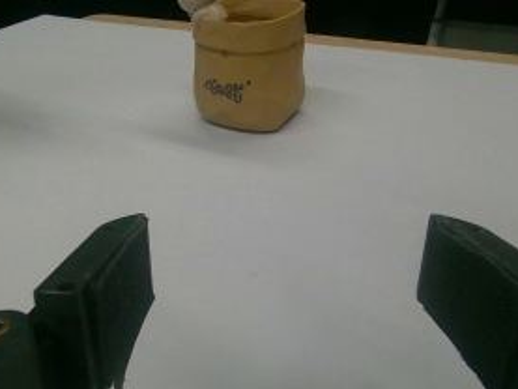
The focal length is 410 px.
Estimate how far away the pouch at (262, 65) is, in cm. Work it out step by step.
True size: about 7.4 cm
Edges: (195, 65), (302, 65)
Size in the image = 302 - 195 = 107 px
Depth = focal length * true size / size in the image = 410 * 7.4 / 107 = 28.4 cm
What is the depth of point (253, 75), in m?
0.268
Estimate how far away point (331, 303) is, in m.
0.180
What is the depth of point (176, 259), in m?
0.208
